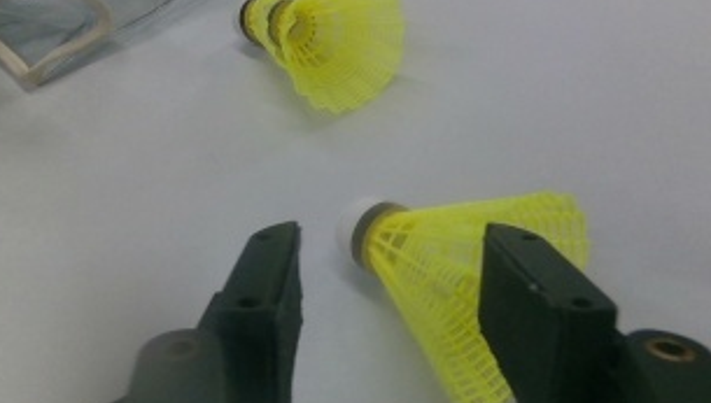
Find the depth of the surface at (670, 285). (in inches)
6.6
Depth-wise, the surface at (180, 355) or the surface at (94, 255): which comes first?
surface at (180, 355)
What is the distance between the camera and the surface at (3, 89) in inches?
13.2
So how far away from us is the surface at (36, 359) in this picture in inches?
7.5
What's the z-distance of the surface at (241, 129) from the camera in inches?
10.3
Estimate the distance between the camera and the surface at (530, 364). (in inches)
3.1
